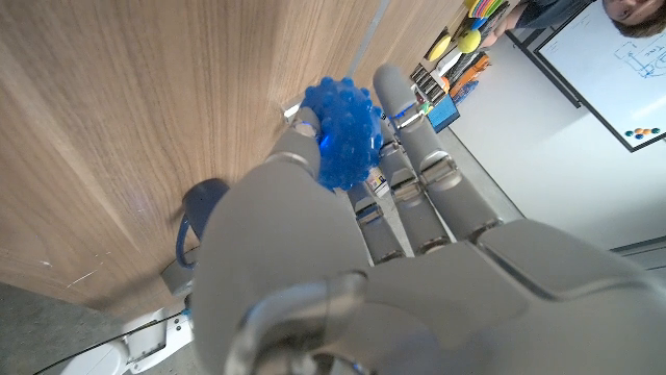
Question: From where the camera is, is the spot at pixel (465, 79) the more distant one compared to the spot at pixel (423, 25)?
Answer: yes

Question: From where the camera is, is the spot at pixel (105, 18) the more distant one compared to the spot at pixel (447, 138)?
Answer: no

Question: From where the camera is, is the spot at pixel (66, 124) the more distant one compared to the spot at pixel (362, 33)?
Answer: no

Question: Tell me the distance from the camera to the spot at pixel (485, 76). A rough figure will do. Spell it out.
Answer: one hundred eighty-eight centimetres

